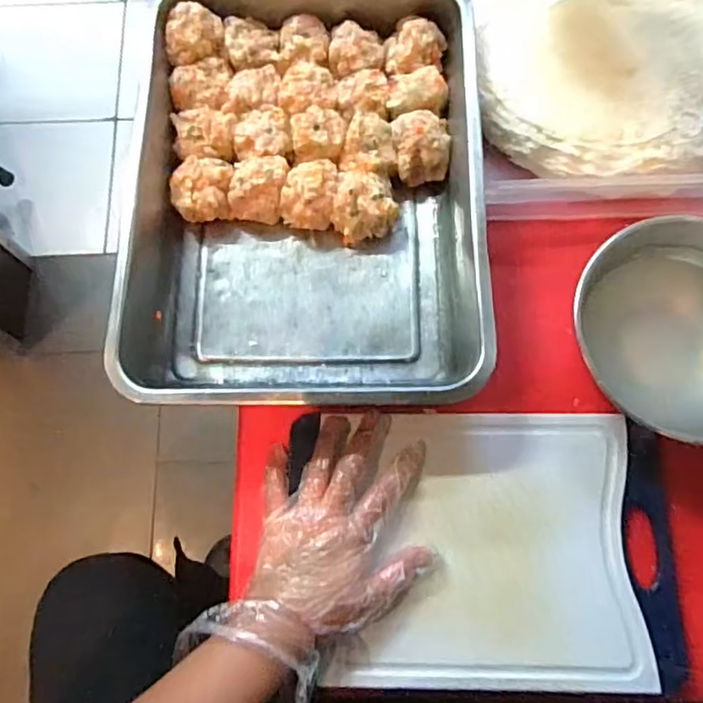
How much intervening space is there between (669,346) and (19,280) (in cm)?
106.4

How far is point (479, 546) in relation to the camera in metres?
0.47

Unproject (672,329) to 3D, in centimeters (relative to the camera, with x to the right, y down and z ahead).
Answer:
(26.0, -1.8, 50.0)

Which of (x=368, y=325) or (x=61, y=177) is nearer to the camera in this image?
(x=368, y=325)

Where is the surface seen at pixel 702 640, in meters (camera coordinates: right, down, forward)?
(0.257, 0.212, 0.453)

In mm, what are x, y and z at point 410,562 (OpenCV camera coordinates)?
(43, 155, 447)

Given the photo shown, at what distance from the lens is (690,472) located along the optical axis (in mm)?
484

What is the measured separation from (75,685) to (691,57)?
0.75m

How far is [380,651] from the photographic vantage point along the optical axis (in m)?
0.45

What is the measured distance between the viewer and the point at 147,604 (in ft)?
1.83

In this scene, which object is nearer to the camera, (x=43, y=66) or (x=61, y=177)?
(x=61, y=177)

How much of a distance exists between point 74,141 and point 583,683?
127.2 cm

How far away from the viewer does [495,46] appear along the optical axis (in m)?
0.55

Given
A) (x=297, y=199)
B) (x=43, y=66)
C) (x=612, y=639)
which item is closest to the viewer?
(x=612, y=639)

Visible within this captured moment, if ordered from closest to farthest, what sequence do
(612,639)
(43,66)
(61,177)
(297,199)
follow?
(612,639) < (297,199) < (61,177) < (43,66)

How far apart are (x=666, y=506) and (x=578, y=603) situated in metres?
0.10

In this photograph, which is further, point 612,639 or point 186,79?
point 186,79

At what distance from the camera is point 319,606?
414 mm

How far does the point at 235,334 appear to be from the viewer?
519 mm

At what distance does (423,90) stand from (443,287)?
17.5 centimetres

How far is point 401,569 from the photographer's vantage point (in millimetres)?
443

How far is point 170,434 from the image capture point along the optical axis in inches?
40.75

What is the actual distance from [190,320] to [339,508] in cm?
20.7
